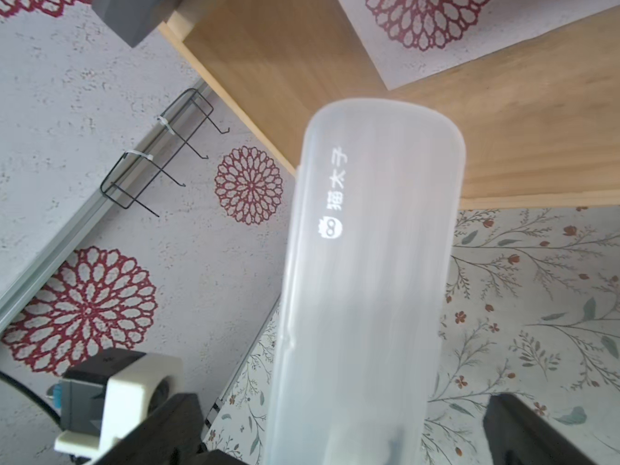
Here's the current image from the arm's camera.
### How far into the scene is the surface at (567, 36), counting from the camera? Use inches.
Approx. 10.5 inches.

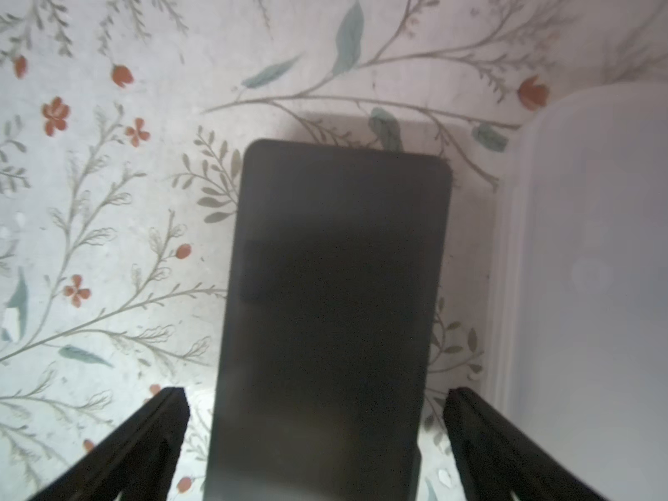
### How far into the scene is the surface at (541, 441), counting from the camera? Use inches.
Approx. 4.4 inches.

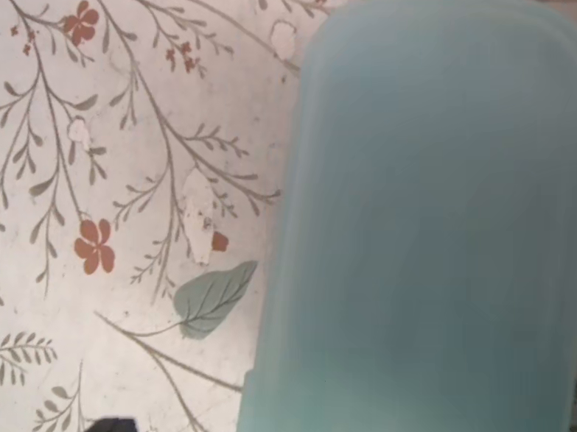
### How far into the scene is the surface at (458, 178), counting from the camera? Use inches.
Approx. 4.7 inches.

